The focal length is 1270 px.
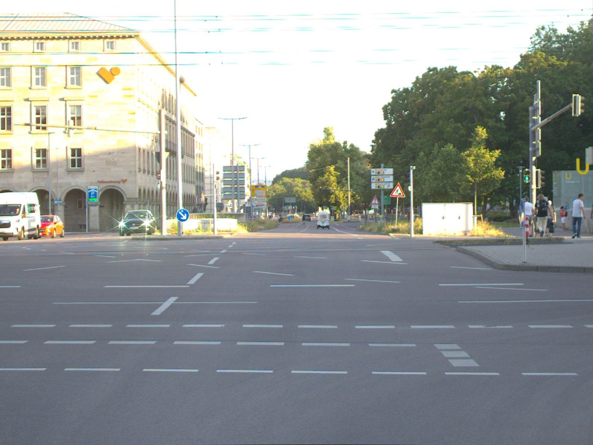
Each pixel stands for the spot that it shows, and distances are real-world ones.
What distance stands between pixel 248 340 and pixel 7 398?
463 cm

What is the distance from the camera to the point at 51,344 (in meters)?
14.3

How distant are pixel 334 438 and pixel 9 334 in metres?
7.58

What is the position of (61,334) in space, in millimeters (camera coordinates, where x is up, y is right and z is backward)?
(-1346, -2853, -15434)

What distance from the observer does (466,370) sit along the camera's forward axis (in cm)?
1222

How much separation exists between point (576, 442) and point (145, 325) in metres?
8.52

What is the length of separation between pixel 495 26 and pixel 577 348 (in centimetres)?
2557

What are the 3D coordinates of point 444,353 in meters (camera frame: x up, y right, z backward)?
(-1.39, 1.59, -13.61)

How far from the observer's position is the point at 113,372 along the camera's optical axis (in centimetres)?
1185

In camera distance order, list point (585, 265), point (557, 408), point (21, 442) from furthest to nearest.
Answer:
point (585, 265) > point (557, 408) > point (21, 442)

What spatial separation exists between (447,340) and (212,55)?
21595 millimetres

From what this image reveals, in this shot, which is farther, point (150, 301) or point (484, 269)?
point (484, 269)

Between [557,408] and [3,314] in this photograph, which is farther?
[3,314]

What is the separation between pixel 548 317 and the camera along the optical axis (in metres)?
17.2

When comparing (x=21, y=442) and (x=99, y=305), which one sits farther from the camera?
(x=99, y=305)

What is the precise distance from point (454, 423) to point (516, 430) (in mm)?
501

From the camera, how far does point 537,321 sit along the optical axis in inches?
659

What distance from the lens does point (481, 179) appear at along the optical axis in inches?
2822

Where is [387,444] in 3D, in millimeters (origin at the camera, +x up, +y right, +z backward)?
(-1501, 624, -8656)

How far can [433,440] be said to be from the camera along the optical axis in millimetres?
8792

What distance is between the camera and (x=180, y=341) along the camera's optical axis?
47.8 feet

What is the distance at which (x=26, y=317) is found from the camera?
1751 cm

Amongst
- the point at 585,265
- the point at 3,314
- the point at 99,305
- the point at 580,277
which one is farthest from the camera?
the point at 585,265
